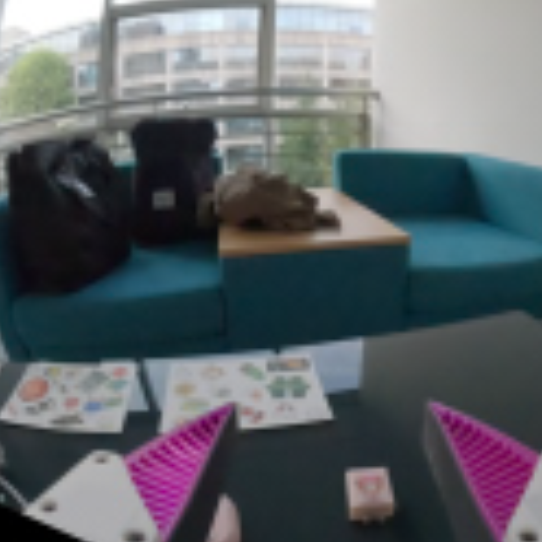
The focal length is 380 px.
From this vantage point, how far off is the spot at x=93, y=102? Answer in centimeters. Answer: 268
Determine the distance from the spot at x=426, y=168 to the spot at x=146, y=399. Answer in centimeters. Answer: 145
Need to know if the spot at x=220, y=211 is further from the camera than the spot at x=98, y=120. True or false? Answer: false
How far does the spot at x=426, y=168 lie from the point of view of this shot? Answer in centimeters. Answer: 150
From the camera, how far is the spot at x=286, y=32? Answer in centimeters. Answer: 262
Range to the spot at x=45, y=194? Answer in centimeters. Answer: 80
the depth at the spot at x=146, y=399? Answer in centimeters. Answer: 48
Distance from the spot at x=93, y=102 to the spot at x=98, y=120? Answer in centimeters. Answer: 18
